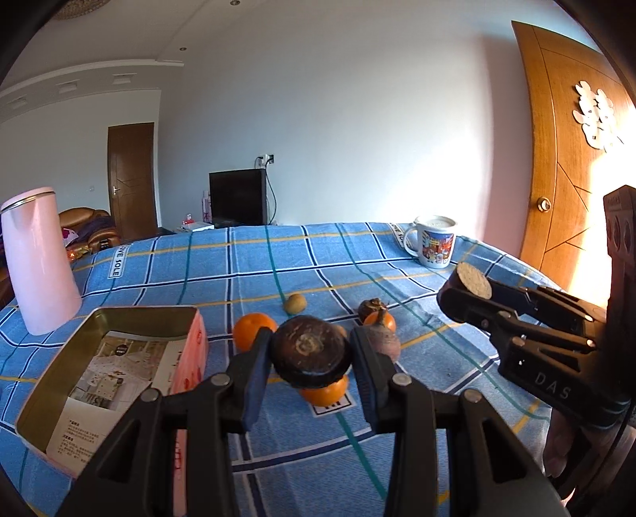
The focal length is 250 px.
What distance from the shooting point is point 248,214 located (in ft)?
5.696

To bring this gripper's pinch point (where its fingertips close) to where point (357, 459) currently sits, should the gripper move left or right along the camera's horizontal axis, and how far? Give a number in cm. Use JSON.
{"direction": "right", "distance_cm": 3.2}

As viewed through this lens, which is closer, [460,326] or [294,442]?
[294,442]

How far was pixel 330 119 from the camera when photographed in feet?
4.165

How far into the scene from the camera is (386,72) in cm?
94.9

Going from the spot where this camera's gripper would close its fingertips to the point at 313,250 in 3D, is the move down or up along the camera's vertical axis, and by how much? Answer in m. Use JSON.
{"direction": "up", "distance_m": 0.077}

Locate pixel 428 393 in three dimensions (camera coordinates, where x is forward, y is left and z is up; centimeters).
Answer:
(6.7, -3.9, -4.0)

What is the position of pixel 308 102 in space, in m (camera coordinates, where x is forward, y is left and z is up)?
(1.313, 0.019, 1.117)

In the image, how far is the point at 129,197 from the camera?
3.110m

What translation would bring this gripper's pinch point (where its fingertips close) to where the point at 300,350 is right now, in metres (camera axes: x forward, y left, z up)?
(-0.034, 0.004, 0.003)

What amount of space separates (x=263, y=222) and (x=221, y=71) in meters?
1.800

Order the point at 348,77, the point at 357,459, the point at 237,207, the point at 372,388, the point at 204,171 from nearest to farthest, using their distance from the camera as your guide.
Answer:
the point at 372,388 → the point at 357,459 → the point at 348,77 → the point at 237,207 → the point at 204,171

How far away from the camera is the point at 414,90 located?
90.7 cm

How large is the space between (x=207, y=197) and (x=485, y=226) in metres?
2.325

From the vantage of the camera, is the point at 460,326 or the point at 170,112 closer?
the point at 460,326

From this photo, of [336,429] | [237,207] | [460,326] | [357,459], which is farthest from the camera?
[237,207]

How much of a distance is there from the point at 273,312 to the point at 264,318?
0.069 meters

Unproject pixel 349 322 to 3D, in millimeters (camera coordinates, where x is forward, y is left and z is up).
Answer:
(293, -47, -62)

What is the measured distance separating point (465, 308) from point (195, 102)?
127.37 inches

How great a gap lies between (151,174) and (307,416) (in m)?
4.560

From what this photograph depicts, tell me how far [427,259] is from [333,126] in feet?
3.862

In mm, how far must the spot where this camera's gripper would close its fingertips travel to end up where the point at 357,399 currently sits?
99

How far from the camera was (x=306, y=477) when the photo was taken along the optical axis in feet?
0.381

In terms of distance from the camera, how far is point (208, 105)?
1.990m

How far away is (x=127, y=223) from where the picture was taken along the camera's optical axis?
320.0 centimetres

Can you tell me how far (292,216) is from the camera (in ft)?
5.570

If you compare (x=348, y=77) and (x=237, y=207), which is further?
(x=237, y=207)
